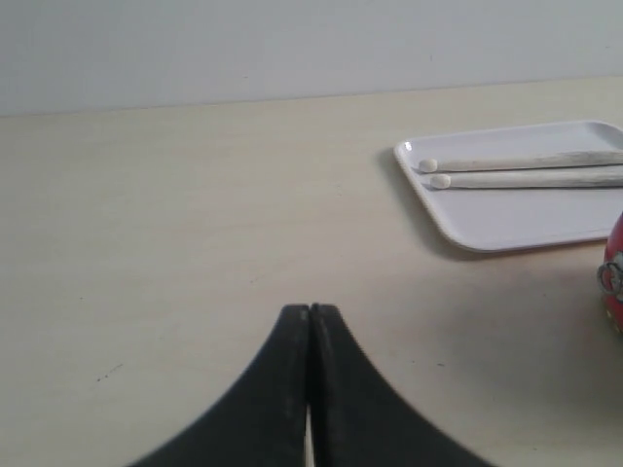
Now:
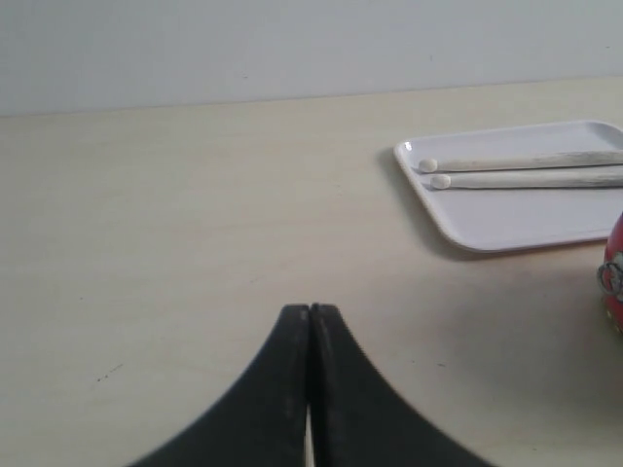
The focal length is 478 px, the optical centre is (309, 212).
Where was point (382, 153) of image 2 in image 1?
[382, 153]
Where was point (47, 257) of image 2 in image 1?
[47, 257]
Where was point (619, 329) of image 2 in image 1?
[619, 329]
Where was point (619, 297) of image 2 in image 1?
[619, 296]
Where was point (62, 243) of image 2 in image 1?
[62, 244]
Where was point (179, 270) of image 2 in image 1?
[179, 271]
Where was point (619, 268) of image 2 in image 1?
[619, 267]
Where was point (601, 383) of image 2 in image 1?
[600, 383]
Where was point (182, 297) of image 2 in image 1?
[182, 297]
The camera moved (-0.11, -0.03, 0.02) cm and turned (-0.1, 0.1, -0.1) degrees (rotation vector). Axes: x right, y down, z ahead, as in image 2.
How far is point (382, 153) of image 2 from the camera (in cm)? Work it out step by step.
Match in image 1: (382, 153)
Lens distortion: small
Corrected for the turn = (382, 153) rotated by (0.1, -0.1, 0.1) degrees = (381, 152)
Parallax in x = 381 − 382 = -1 px, too small to triangulate
Estimated depth ≈ 54.1 cm
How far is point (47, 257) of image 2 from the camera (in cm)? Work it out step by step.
Match in image 1: (47, 257)
Lens distortion: small
Corrected for the turn = (47, 257) rotated by (0.1, -0.1, 0.1) degrees = (46, 256)
Parallax in x = 46 − 47 = -1 px, too small to triangulate
Estimated depth ≈ 41.5 cm
